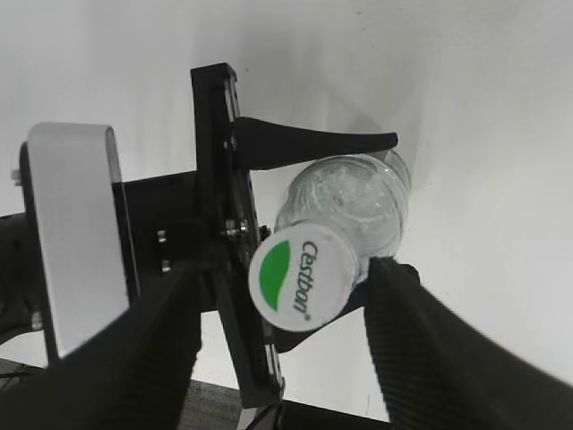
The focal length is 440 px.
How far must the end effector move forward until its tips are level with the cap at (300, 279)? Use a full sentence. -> The approach depth from the fingertips to the cap at (300, 279) is about 0.014 meters.
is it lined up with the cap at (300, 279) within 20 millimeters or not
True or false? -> true
